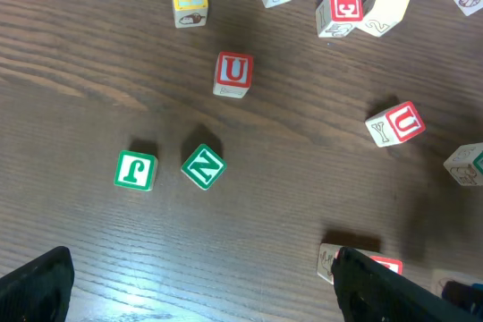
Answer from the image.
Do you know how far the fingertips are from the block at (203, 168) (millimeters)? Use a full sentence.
The straight-line distance between the gripper tips and the block at (203, 168) is 153 mm.
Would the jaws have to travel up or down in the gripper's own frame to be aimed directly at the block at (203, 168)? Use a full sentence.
In the tool frame, pointing straight at the block at (203, 168) requires the gripper to move down.
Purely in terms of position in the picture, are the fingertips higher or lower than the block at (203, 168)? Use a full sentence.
In the picture, the fingertips appear lower than the block at (203, 168).
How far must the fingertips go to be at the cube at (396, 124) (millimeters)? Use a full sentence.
The separation between the fingertips and the cube at (396, 124) measures 251 mm.
